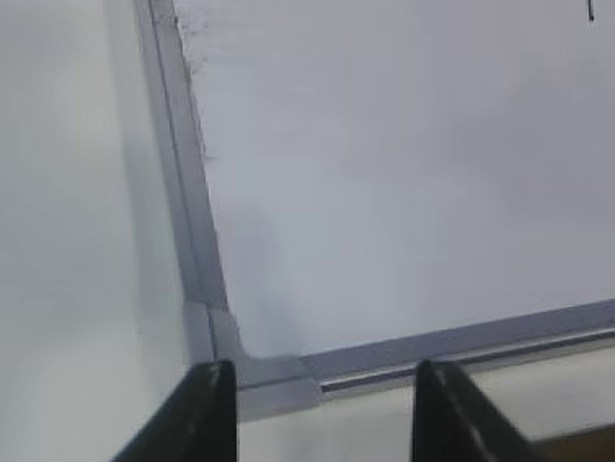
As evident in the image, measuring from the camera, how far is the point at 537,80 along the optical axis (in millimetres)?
390

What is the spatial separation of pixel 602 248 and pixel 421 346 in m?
0.096

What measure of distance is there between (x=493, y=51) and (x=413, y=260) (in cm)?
12.1

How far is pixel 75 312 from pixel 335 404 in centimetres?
11.1

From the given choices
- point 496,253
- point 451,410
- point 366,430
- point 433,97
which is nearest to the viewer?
point 451,410

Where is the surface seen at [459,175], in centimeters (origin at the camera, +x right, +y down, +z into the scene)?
(6.9, -2.5, 36.6)

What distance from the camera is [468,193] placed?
0.363 meters

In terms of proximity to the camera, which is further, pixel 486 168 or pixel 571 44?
pixel 571 44

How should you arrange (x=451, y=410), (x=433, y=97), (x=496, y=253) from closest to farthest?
(x=451, y=410), (x=496, y=253), (x=433, y=97)

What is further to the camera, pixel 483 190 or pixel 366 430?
pixel 483 190

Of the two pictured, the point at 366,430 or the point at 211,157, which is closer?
the point at 366,430

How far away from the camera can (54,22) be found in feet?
1.249

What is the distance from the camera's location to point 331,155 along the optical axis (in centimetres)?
36.4

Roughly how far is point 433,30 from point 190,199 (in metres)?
0.150

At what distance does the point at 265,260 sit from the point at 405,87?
112 millimetres

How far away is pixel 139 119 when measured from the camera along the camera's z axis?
1.195 ft

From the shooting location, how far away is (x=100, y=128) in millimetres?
361

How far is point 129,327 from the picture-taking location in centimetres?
32.7

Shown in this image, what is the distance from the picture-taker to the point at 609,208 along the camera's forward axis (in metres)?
0.366

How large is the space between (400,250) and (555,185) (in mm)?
81

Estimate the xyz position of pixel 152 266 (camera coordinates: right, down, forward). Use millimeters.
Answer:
(-65, 15, 338)

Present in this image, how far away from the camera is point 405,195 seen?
359mm

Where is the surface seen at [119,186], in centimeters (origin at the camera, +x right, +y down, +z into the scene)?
(-8.2, -1.9, 35.1)
